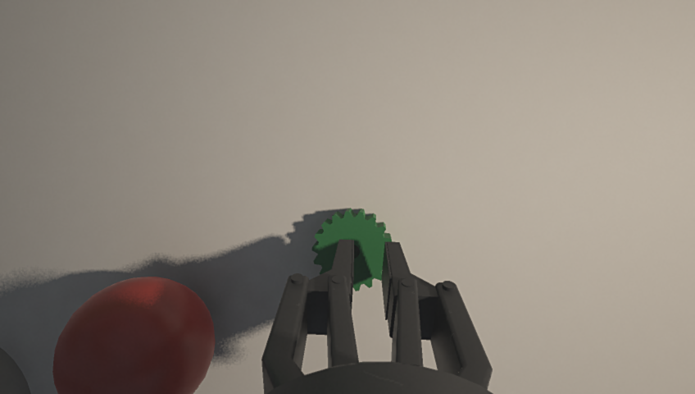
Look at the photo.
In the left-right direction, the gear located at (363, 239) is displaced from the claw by 0.2 centimetres left.
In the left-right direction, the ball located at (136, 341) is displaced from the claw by 9.5 centimetres left.
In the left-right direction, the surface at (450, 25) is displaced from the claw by 4.0 centimetres right.
